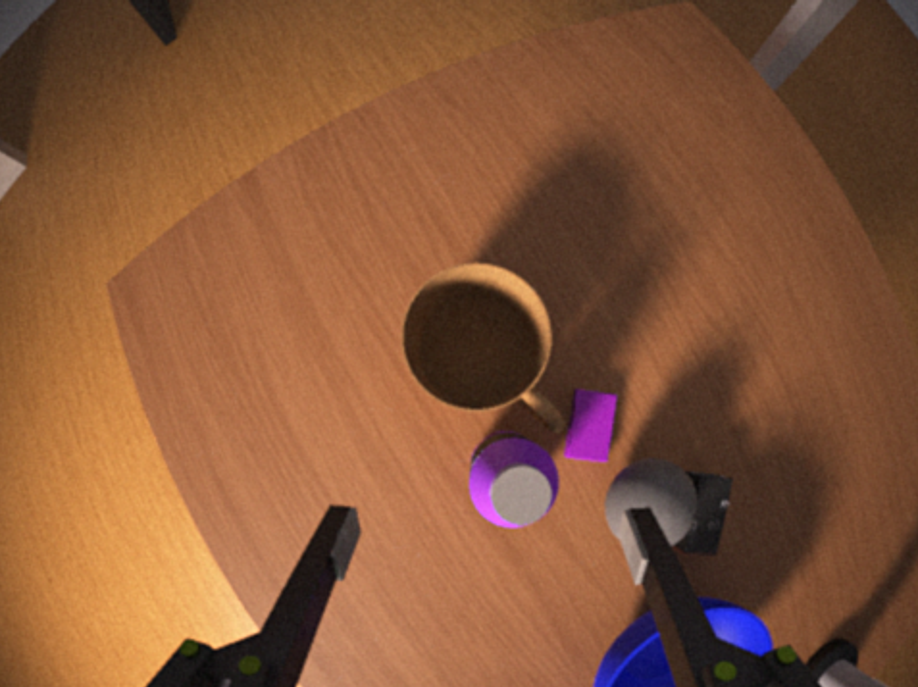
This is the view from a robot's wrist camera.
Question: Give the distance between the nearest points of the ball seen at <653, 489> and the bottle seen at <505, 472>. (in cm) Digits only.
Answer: 5

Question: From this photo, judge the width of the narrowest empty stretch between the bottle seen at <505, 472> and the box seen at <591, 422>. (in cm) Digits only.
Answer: 2

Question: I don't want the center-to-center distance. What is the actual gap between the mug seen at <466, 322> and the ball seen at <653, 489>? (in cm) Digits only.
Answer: 5

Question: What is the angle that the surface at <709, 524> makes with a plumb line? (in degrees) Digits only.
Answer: 90

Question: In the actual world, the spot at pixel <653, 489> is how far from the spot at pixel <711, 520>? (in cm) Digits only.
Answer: 8

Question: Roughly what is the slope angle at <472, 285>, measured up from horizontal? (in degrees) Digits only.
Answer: 89

